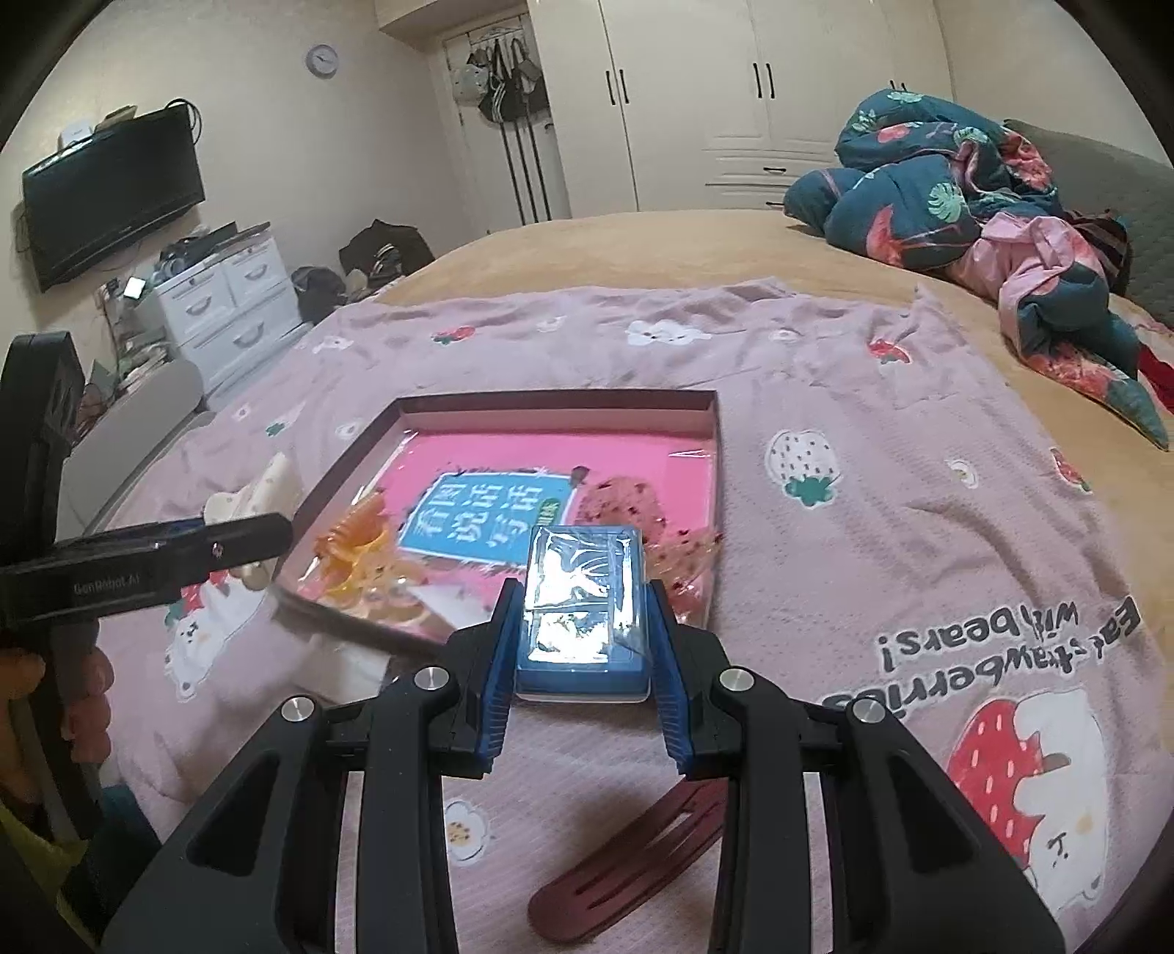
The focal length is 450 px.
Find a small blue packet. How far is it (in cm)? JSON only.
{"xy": [580, 647], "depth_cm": 9.5}
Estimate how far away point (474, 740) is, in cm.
6.3
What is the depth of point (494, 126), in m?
2.457
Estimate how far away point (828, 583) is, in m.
0.223
